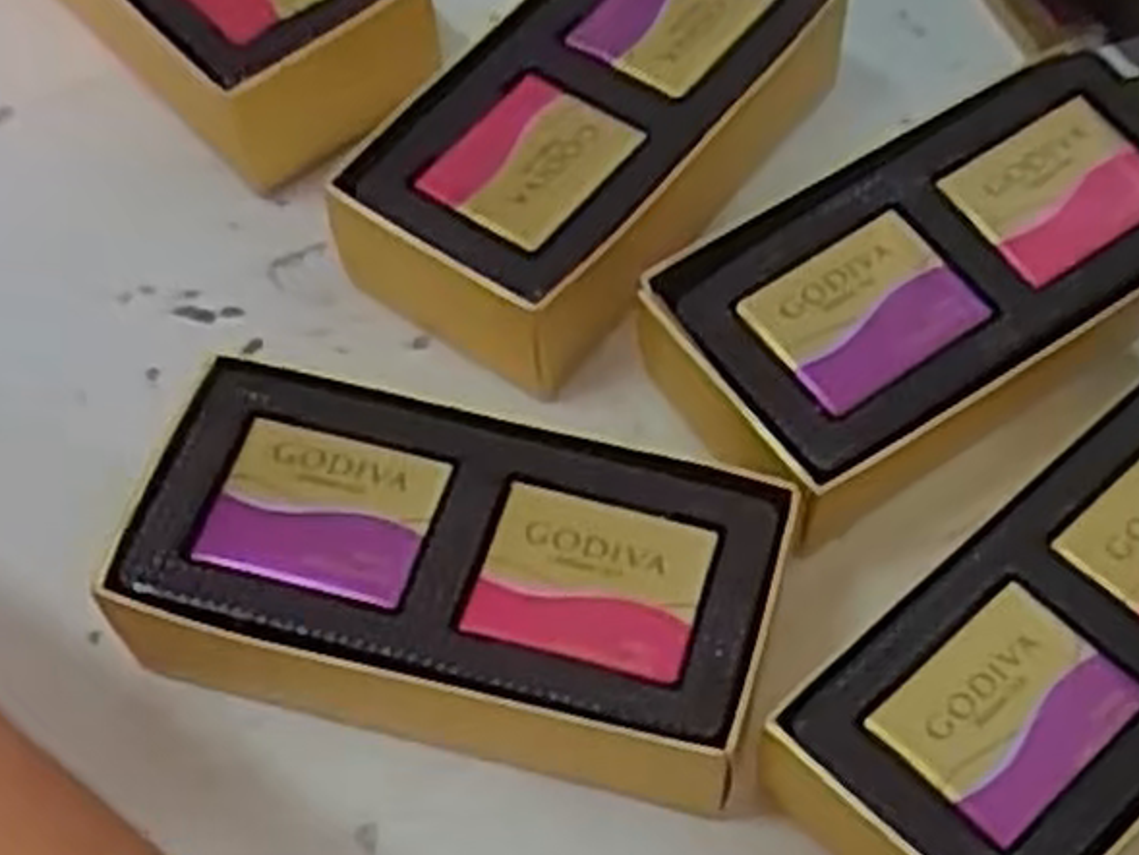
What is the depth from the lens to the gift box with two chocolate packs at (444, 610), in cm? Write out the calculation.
Edges: (137, 496), (760, 656)
Actual span across the line of sight ~ 11.9 cm
Apparent span = sqrt((760 - 137)**2 + (656 - 496)**2) = 643 px
Focal length ~ 1450 px
Depth = focal length * actual span / apparent span = 1450 * 11.9 / 643 = 26.8 cm
